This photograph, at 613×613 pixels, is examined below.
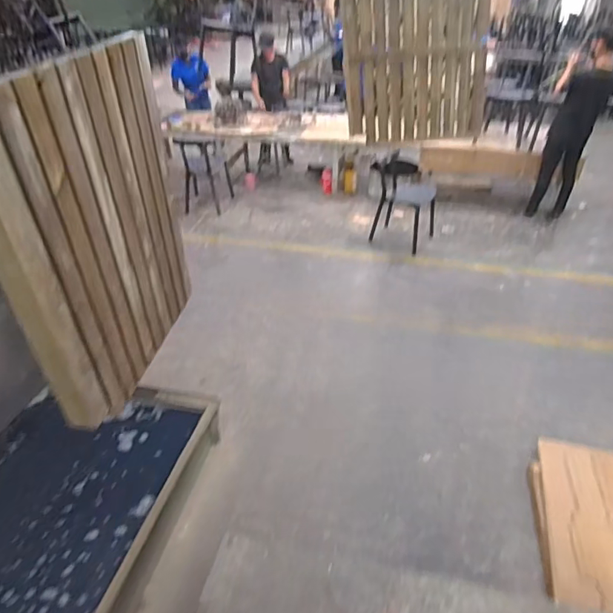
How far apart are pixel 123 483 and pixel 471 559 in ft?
5.381

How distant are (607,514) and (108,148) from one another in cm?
260.2

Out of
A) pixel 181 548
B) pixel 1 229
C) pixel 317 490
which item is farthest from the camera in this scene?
pixel 317 490

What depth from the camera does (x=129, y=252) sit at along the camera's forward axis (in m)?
1.149

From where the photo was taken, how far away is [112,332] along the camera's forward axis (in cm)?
109.0

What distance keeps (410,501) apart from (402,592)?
2.991 feet

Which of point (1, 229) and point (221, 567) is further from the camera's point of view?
point (221, 567)

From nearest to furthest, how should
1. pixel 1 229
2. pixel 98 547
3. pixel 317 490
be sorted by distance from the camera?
pixel 1 229
pixel 98 547
pixel 317 490

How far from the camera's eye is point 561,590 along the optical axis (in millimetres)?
1992

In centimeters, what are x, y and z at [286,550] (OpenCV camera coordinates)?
(-6.8, 81.5, 152.5)

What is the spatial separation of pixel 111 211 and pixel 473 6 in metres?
1.829

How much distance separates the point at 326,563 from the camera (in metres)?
1.492

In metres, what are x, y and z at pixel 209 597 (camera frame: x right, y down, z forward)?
(-0.293, 0.880, 1.379)

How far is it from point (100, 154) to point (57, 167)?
6.07 inches

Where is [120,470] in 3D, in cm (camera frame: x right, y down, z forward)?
(-85.9, 76.2, 213.4)

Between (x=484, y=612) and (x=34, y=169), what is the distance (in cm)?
160.7

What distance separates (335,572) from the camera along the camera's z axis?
143.3cm

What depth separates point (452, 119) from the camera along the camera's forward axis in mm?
2270

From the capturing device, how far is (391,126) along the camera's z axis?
2.331 meters

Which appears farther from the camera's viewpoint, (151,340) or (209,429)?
(209,429)

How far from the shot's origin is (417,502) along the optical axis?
2318mm

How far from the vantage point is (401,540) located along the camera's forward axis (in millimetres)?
2185

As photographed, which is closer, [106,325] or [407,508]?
[106,325]
